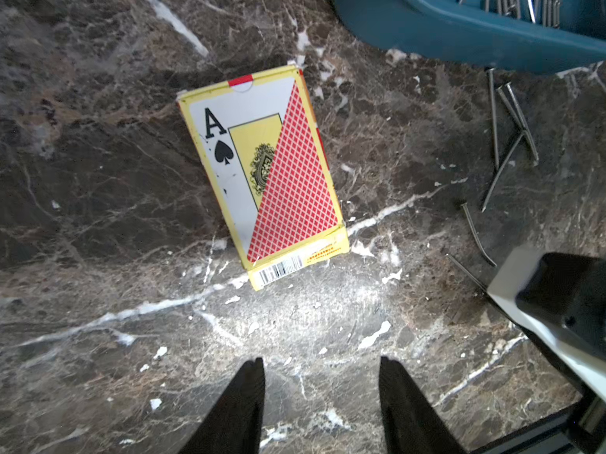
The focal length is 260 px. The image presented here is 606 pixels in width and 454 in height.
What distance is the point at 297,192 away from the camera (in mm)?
154

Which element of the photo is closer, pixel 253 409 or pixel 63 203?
pixel 253 409

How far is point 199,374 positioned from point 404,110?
0.710 feet

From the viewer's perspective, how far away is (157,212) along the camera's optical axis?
15.5cm

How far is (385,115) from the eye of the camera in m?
0.180

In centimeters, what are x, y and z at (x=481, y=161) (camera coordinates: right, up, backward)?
(14.7, 5.1, -20.5)

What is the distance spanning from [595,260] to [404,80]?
0.477 feet

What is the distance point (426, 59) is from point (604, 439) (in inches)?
9.25

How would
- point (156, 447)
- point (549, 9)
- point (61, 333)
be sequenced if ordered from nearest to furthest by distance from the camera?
point (61, 333) < point (156, 447) < point (549, 9)

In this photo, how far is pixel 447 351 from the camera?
8.75 inches

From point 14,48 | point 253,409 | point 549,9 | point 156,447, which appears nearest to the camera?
point 253,409

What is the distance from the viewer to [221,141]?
14.0 centimetres

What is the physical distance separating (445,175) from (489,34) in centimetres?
9.1

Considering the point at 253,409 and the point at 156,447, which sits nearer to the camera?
the point at 253,409

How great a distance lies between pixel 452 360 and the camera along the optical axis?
225 mm

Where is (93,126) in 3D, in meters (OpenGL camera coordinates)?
(-0.107, 0.048, -0.143)

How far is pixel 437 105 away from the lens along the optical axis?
18.9 centimetres

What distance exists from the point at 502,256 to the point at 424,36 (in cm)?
18.8

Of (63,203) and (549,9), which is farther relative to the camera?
(549,9)

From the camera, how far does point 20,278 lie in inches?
5.71

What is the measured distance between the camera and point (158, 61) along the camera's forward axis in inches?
5.73

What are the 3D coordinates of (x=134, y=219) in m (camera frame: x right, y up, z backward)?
(-0.092, 0.004, -0.153)

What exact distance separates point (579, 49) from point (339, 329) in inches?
8.63
